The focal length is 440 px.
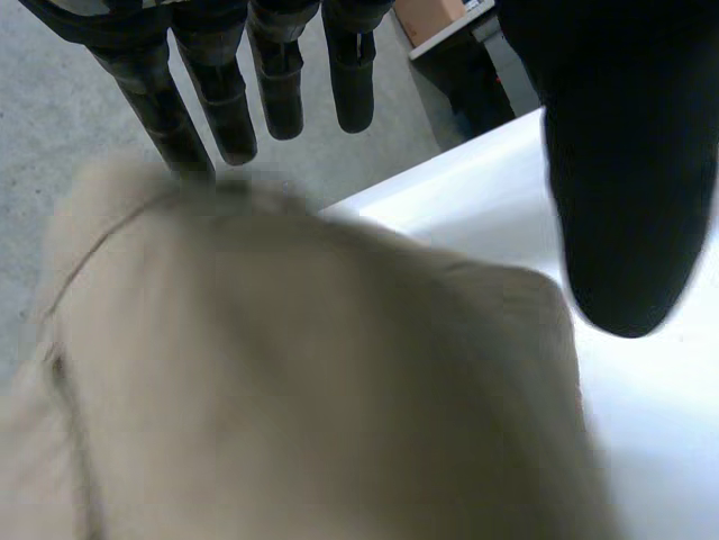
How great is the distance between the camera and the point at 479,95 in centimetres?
198.0

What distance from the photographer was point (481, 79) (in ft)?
6.428

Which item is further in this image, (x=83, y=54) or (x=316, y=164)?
(x=316, y=164)

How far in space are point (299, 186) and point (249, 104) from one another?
0.199 m

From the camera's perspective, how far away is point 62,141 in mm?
642

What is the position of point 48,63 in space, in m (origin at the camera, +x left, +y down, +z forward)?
(0.465, -0.313, 0.652)

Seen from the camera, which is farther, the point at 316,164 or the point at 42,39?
the point at 316,164

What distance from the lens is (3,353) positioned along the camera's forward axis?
0.538 m

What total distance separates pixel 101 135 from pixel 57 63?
0.116m

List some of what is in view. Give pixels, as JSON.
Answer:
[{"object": "shorts", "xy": [282, 394]}]

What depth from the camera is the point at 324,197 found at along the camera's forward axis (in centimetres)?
104.3

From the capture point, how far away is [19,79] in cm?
61.9

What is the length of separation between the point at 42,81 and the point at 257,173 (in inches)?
14.80

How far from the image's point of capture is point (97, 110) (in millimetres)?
690

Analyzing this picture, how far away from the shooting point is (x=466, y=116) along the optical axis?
202.0 centimetres

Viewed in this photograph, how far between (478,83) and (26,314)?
1.927 metres

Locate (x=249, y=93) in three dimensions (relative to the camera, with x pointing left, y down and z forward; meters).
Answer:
(0.237, -0.385, 0.940)
